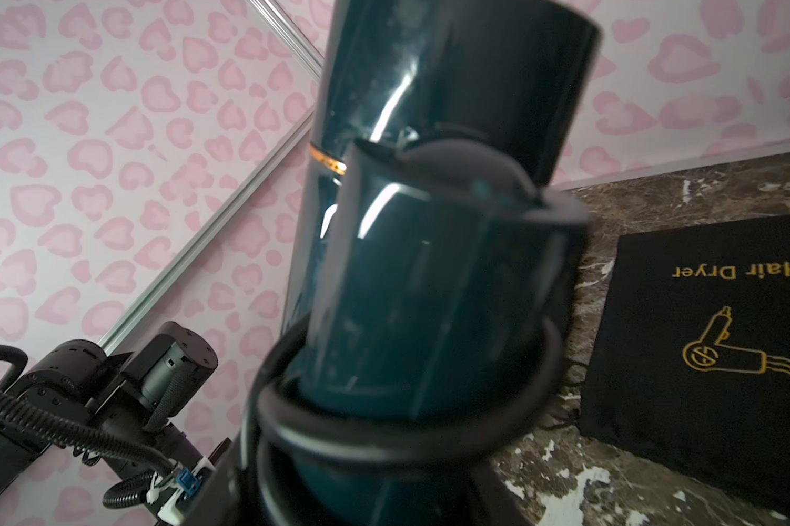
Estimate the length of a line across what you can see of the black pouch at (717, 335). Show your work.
True size ~ 24.3 cm
Opposite edges: (717, 224), (717, 486)
Size in the image = 486 - 224 = 262 px
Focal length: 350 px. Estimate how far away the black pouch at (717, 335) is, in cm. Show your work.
Distance = focal length * true size / size in the image = 350 * 24.3 / 262 = 32.5 cm
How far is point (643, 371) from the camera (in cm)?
34.6
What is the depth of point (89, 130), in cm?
65.6
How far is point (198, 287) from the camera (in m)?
0.717
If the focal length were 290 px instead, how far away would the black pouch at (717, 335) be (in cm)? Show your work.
Distance = focal length * true size / size in the image = 290 * 24.3 / 262 = 26.9 cm
